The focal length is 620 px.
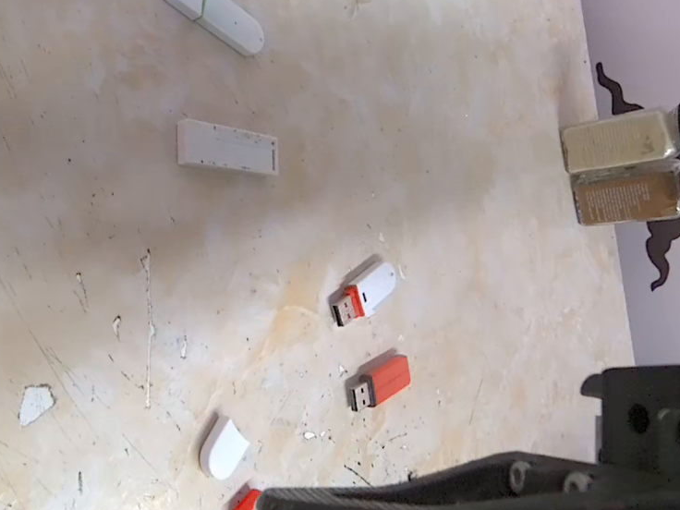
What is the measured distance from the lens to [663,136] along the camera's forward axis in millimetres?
583

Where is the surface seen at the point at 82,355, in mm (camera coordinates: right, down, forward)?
(-95, 34, 217)

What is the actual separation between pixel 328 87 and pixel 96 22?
14.5 centimetres

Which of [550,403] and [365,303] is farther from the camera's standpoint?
[550,403]

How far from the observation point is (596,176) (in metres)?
0.628

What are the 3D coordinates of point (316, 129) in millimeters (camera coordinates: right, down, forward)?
(-15, -64, 333)

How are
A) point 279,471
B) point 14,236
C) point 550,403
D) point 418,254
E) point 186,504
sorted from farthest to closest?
point 550,403, point 418,254, point 279,471, point 186,504, point 14,236

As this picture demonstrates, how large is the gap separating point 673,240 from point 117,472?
728 mm

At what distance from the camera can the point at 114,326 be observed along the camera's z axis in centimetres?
22.8

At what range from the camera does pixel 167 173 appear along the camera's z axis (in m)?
0.252

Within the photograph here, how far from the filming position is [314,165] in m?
0.331

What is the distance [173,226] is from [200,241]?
0.050 ft

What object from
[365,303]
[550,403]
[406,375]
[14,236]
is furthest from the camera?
[550,403]

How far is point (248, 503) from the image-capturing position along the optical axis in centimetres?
27.3

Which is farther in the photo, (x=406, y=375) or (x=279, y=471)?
(x=406, y=375)

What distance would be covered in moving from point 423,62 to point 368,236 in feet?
0.443

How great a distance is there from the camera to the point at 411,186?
407 millimetres

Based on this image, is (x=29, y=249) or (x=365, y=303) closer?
(x=29, y=249)

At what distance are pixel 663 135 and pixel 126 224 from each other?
19.96 inches

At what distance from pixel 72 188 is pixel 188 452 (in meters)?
0.112

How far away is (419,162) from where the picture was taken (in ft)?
1.373

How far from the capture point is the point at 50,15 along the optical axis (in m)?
0.212

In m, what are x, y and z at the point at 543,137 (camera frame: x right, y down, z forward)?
(0.178, -0.101, 0.593)
